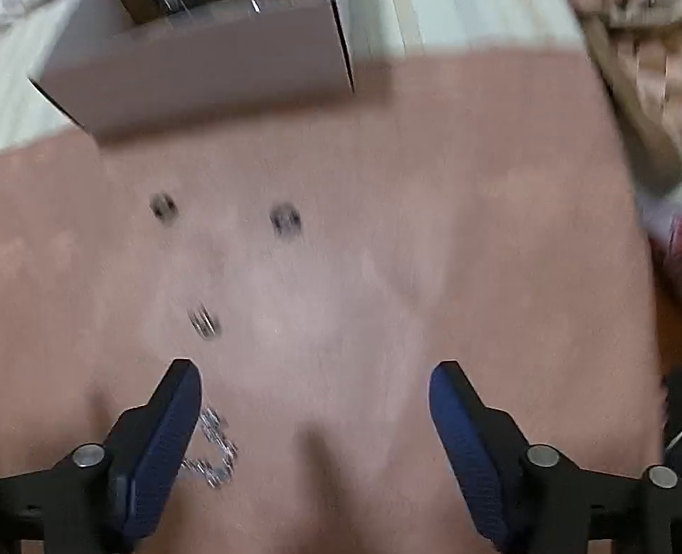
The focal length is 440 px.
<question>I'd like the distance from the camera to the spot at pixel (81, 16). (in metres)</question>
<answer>0.217</answer>
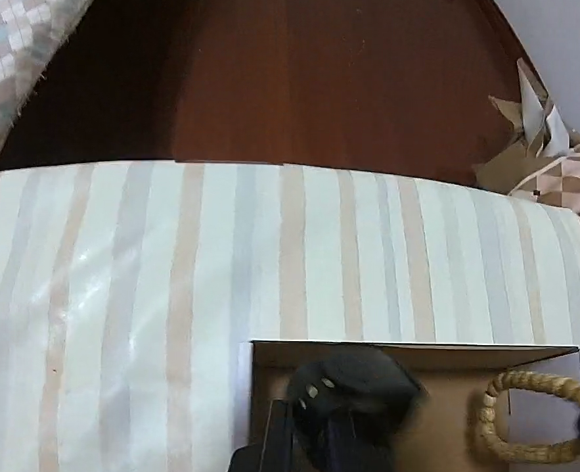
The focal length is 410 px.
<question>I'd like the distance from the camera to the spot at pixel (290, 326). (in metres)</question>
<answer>0.223</answer>
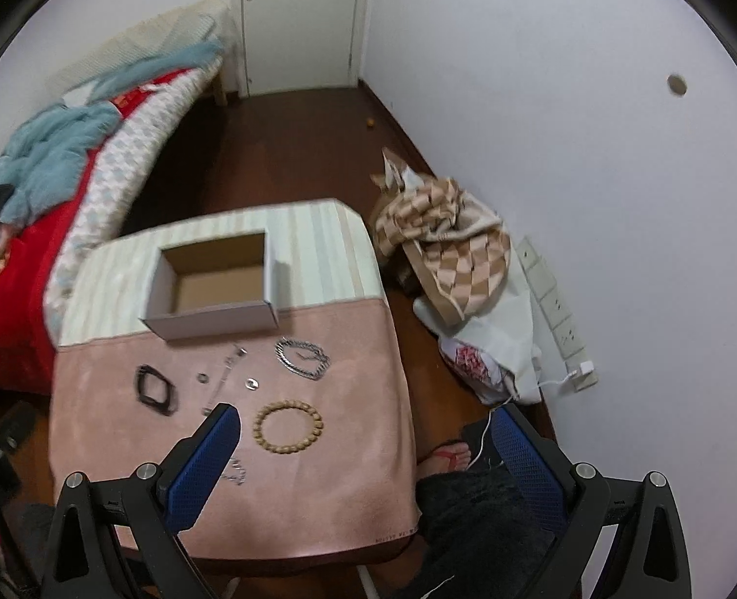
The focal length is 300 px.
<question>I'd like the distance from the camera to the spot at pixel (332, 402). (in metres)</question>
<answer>0.345</answer>
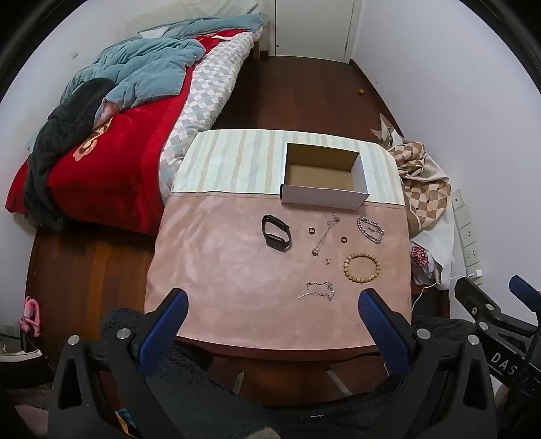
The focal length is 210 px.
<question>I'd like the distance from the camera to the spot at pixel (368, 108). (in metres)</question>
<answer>1.315</answer>
